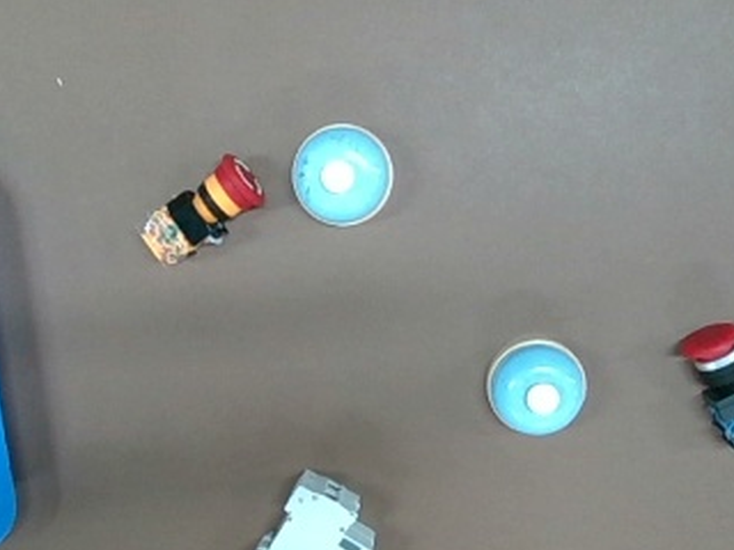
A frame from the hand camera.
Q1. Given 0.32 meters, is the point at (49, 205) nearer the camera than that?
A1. no

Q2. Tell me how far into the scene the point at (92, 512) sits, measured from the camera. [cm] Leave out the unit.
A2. 61.9

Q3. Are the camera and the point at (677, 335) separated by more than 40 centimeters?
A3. yes

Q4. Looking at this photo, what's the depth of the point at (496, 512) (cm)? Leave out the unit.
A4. 59.8

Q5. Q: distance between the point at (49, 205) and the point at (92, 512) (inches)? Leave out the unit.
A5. 8.5

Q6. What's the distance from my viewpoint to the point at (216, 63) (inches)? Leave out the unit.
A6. 22.8

